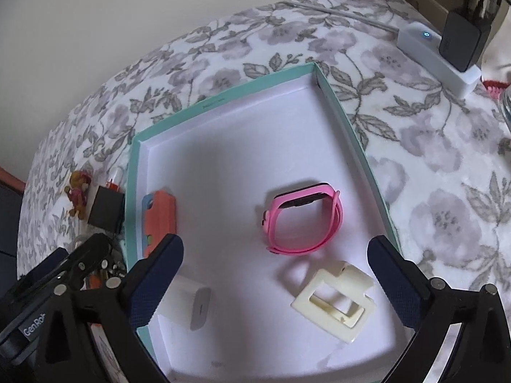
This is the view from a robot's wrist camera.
If the picture were reflected across its vertical centre line, is the white power strip then to the right or left of the pink watch?
A. left B. right
Answer:
A
If the camera image were flipped horizontally, on which side of the pink watch would the white power strip appear, left or right?
A. left B. right
Answer:
A
In image coordinates where y increases downward, which object has the bigger y value: the white power strip or the pink watch?
A. the pink watch B. the white power strip
Answer:
A
